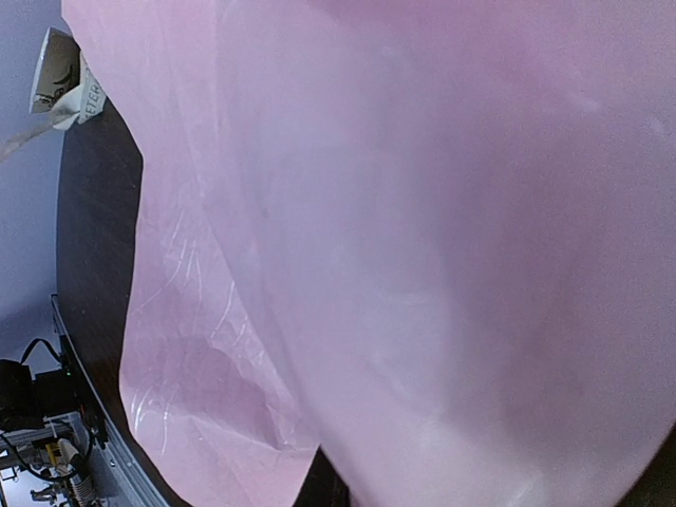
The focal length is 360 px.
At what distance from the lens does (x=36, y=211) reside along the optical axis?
1.398 feet

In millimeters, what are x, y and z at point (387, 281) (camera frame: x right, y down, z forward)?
(12, 8, 94)

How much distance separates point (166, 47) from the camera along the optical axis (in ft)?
0.415

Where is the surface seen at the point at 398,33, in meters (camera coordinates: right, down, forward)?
(0.016, -0.064, 0.090)

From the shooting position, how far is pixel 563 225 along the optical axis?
0.072 m

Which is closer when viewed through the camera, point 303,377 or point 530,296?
point 530,296

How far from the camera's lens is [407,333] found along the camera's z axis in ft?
0.296

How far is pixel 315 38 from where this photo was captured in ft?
0.343

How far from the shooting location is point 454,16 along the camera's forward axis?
80mm

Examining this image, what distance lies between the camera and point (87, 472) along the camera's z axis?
0.488 meters

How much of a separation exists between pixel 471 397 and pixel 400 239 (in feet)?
0.149

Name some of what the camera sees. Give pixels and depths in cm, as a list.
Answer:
- paper [401, 232]: 9.3 cm

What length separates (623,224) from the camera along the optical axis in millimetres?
64

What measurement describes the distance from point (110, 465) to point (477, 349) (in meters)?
0.508

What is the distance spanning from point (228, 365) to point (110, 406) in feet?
1.002

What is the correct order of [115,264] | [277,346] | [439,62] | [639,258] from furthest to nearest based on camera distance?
[115,264], [277,346], [439,62], [639,258]

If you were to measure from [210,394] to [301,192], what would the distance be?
7.3cm

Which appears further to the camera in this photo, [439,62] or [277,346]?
[277,346]
